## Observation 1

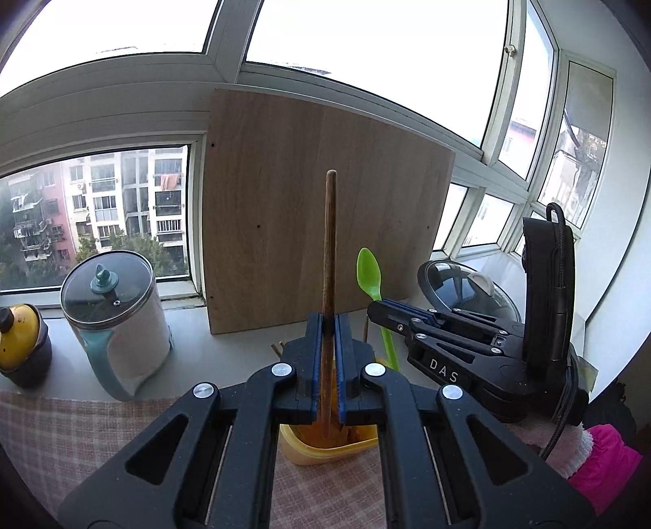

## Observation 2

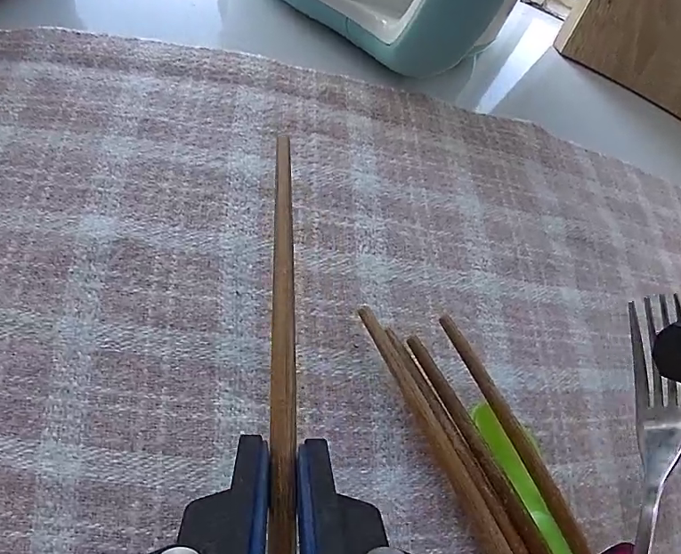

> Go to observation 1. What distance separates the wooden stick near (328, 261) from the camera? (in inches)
5.3
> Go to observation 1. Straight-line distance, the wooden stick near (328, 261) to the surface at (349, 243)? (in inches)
13.9
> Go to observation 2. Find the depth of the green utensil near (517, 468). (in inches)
6.6
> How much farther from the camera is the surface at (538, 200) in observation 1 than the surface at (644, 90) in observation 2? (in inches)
27.6
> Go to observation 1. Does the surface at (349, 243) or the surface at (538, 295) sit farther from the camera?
surface at (349, 243)
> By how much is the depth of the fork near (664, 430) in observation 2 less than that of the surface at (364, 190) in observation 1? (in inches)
11.3
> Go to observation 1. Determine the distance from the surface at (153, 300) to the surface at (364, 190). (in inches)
15.6
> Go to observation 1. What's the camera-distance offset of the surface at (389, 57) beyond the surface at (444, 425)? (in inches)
14.8
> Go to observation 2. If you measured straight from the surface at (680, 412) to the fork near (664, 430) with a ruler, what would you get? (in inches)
0.3
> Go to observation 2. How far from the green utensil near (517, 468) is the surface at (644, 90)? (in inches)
15.4
